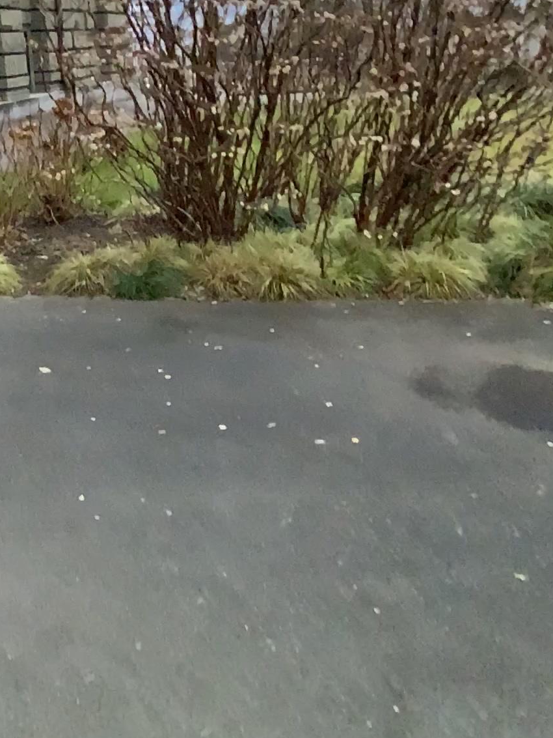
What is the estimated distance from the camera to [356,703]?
2570 mm

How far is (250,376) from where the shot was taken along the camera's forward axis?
485 centimetres

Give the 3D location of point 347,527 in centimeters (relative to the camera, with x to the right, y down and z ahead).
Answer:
(23, 51, 344)

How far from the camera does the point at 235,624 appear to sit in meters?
2.87

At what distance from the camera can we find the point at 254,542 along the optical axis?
3325 mm

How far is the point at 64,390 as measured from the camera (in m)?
4.62

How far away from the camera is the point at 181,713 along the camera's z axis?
98.7 inches

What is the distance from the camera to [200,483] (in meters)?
3.74

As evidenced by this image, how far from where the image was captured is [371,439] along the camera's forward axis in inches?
164

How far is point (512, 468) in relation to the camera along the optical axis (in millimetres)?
3908
